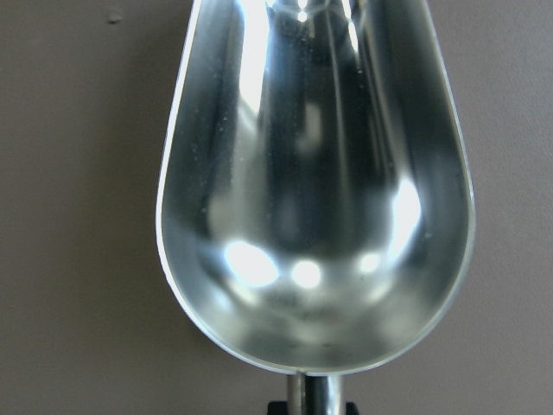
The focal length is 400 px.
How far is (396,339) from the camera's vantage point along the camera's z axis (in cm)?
12.3

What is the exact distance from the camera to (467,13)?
15.4 cm

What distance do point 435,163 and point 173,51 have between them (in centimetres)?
11.0

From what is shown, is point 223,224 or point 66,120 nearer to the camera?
point 223,224

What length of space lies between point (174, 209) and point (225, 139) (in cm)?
3.1

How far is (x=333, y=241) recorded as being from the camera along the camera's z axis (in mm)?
143

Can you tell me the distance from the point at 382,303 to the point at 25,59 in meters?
0.168

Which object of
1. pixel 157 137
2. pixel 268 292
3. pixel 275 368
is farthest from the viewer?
pixel 157 137

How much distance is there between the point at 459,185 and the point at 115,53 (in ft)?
0.461

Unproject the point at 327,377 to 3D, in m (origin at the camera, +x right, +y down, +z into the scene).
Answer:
(0.015, 0.051, 0.119)

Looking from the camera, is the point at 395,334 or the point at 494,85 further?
the point at 494,85

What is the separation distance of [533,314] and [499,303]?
0.015m

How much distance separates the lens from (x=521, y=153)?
6.25 inches

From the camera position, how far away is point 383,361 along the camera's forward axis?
0.390ft

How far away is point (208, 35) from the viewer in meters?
0.139

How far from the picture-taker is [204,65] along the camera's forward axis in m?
0.139

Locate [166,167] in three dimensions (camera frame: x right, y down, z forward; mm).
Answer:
(-37, -13, 132)

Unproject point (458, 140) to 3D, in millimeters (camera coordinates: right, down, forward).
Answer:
(63, -23, 138)

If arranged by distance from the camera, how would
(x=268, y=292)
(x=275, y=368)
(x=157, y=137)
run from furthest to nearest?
1. (x=157, y=137)
2. (x=268, y=292)
3. (x=275, y=368)

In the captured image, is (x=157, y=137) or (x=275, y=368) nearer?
(x=275, y=368)

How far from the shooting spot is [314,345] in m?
0.126

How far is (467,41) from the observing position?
0.155 m
